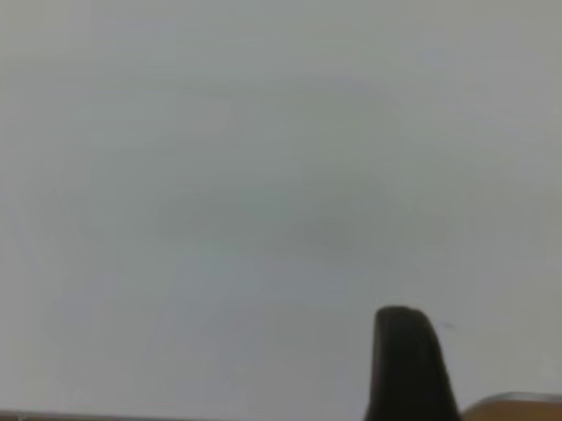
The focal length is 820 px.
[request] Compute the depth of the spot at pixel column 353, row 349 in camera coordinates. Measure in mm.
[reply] 111 millimeters
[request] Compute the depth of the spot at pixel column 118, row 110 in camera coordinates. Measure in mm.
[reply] 538 millimeters
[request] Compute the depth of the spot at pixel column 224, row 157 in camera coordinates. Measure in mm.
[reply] 524 millimeters
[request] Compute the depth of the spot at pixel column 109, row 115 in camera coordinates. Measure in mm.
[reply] 536 millimeters
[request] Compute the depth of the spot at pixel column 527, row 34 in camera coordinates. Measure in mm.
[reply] 559 millimeters
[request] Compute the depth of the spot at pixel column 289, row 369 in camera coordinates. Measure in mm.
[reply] 471 millimeters
